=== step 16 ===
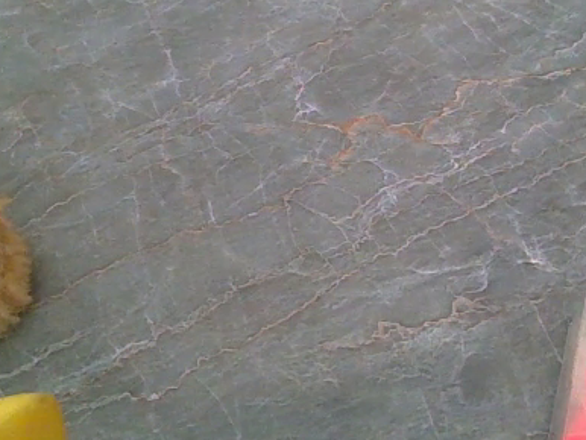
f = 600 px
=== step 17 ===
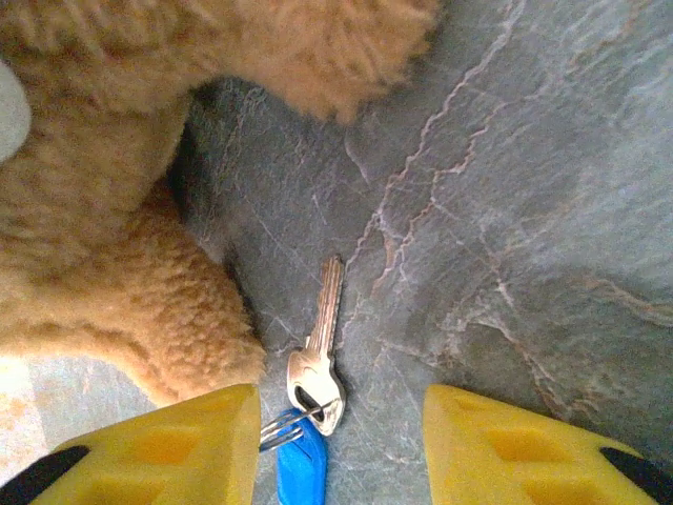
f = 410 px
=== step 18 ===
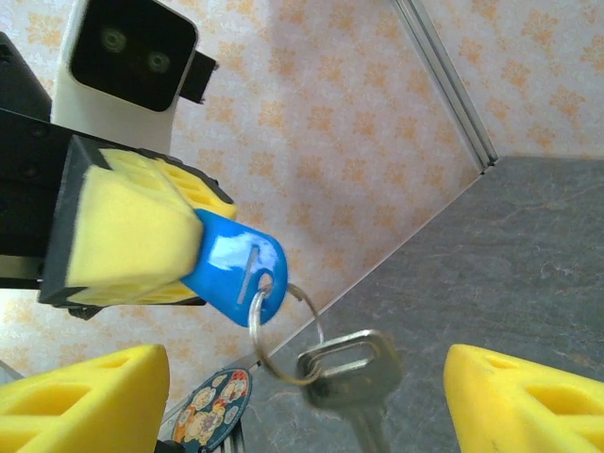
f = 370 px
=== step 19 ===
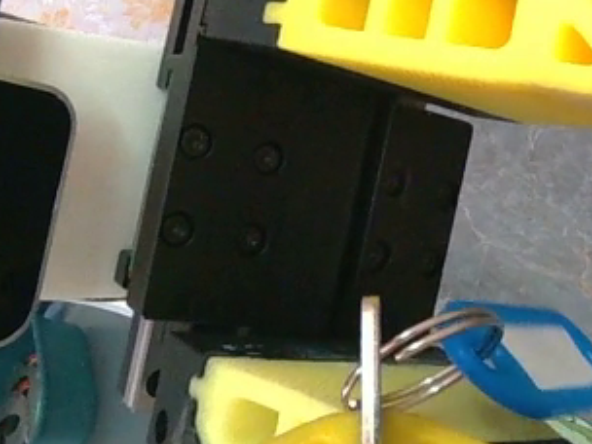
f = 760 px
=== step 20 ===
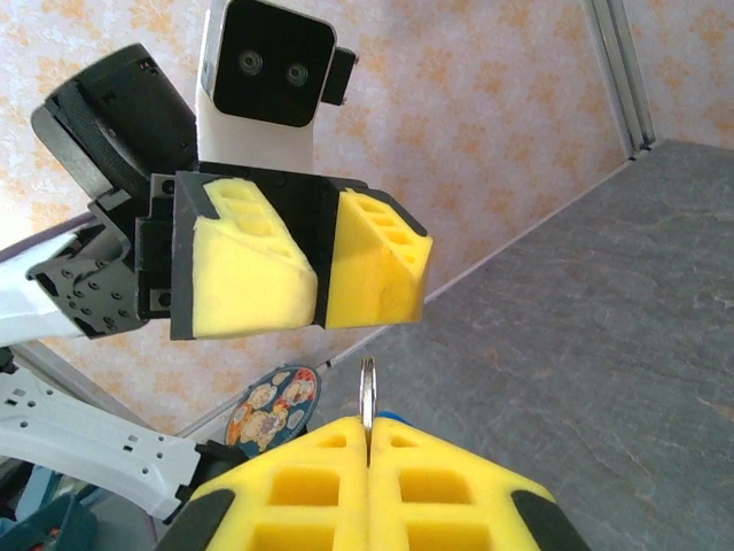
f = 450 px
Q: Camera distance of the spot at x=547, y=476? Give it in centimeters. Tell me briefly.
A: About 41.0 cm.
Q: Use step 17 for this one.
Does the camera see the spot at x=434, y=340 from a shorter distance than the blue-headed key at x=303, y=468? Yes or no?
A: yes
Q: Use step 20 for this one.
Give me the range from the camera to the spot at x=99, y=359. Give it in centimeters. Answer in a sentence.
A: Its depth is about 71.6 cm.
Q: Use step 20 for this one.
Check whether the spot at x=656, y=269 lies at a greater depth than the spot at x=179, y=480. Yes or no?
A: yes
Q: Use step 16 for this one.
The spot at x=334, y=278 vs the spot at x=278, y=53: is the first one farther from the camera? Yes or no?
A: no
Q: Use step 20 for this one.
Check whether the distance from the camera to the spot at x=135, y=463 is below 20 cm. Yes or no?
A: no
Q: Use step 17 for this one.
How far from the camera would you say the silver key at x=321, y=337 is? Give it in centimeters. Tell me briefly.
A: 11.5 cm or so.
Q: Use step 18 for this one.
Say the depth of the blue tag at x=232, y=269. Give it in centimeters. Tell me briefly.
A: Estimated at 9.0 cm.
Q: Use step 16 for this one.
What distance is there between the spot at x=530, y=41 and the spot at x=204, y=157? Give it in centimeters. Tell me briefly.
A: About 14.1 cm.
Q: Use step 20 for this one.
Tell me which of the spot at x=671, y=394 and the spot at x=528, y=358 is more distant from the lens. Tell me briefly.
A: the spot at x=528, y=358
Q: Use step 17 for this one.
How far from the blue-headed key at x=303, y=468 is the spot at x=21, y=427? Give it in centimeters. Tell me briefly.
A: Close to 75.9 cm.
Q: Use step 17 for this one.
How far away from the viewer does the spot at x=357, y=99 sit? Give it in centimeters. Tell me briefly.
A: Roughly 8.2 cm.
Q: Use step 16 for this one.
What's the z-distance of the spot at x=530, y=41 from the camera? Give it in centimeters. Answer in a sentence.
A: Its depth is about 23.6 cm.
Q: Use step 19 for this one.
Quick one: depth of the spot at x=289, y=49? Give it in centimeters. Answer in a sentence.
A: It's roughly 12.1 cm from the lens.
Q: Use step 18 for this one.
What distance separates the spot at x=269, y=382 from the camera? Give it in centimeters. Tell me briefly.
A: 63.5 cm from the camera.
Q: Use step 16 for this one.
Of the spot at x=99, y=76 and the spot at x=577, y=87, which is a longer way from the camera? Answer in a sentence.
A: The spot at x=99, y=76 is further.
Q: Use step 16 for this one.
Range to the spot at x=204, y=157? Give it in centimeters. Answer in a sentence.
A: It's 22.1 cm away.
